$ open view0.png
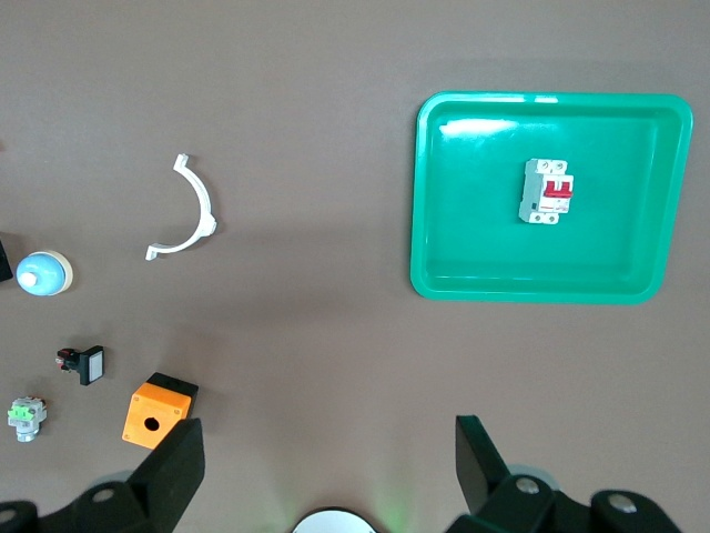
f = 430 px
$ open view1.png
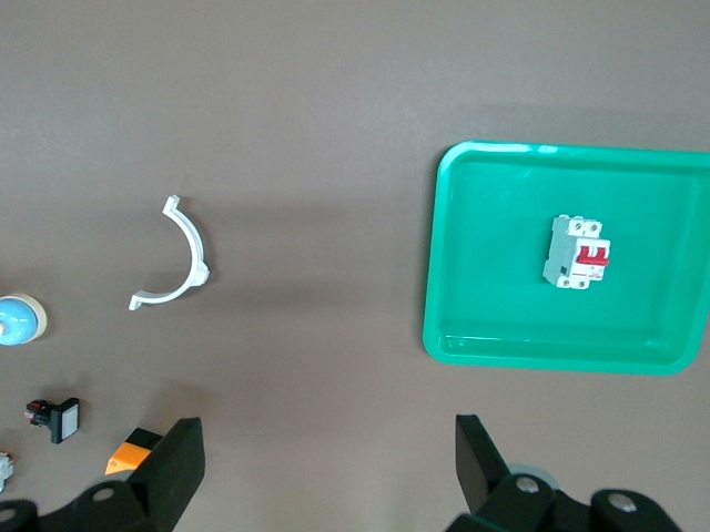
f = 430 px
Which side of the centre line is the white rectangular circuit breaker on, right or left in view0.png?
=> Right.
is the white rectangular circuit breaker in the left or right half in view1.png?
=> Right.
